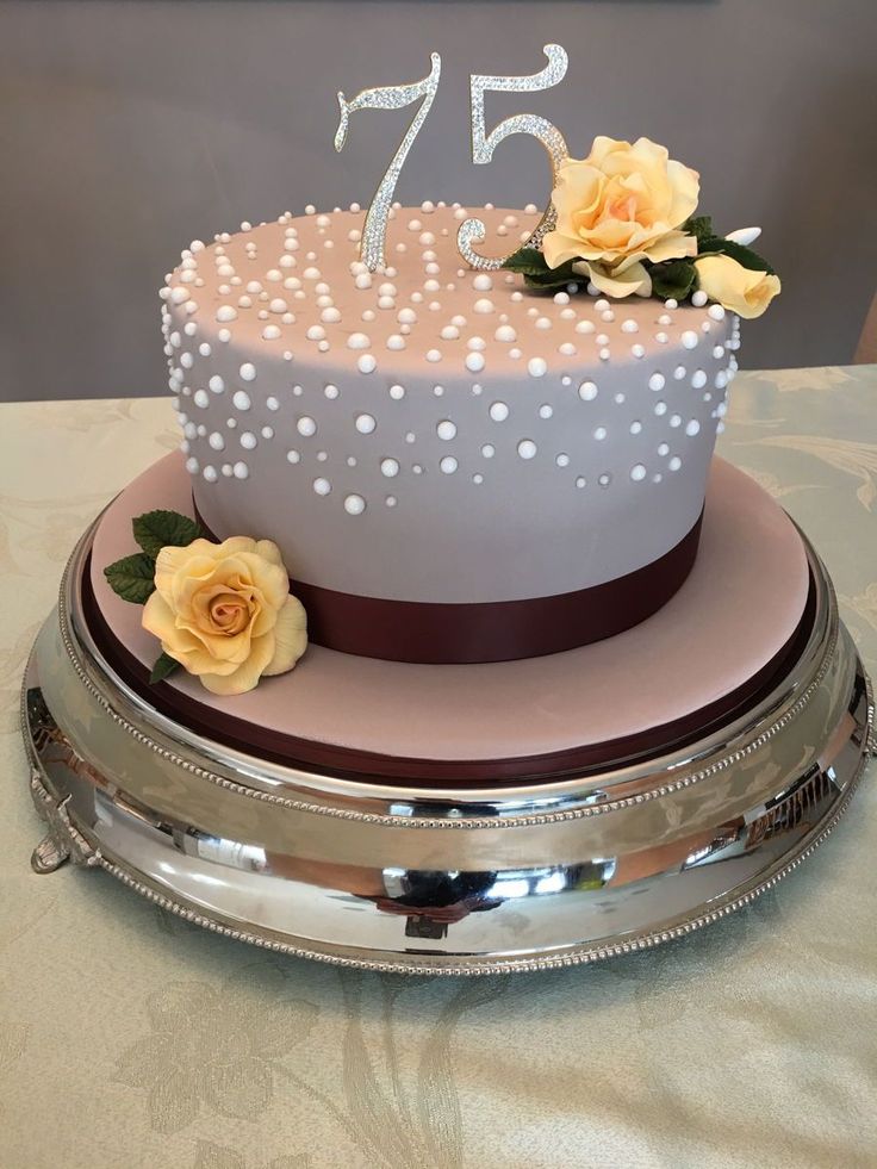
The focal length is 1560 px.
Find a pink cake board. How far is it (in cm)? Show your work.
Position in the image: (515, 692)
Edge pixels: (145, 663), (795, 627)
Span in pixels = √((795 − 145)² + (663 − 627)²) = 651 px
True span ≈ 23.0 cm
Distance from the camera = focal length × true span / span in pixels = 1560 × 23.0 / 651 = 55.1 cm
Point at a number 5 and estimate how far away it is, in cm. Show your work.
Position in the image: (504, 132)
Edge pixels: (483, 268), (547, 44)
Span in pixels = √((547 − 483)² + (268 − 44)²) = 233 px
True span ≈ 8.9 cm
Distance from the camera = focal length × true span / span in pixels = 1560 × 8.9 / 233 = 59.6 cm
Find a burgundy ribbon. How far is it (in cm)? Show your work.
Position in the image: (492, 619)
Edge pixels: (310, 633), (682, 583)
Span in pixels = √((682 − 310)² + (633 − 583)²) = 375 px
True span ≈ 13.4 cm
Distance from the camera = focal length × true span / span in pixels = 1560 × 13.4 / 375 = 55.7 cm
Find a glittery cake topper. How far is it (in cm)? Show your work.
Position in the image: (478, 147)
Edge pixels: (366, 216), (568, 58)
Span in pixels = √((568 − 366)² + (216 − 58)²) = 256 px
True span ≈ 9.8 cm
Distance from the camera = focal length × true span / span in pixels = 1560 × 9.8 / 256 = 59.7 cm
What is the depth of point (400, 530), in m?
0.528
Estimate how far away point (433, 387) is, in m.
0.507
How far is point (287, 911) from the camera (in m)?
0.513
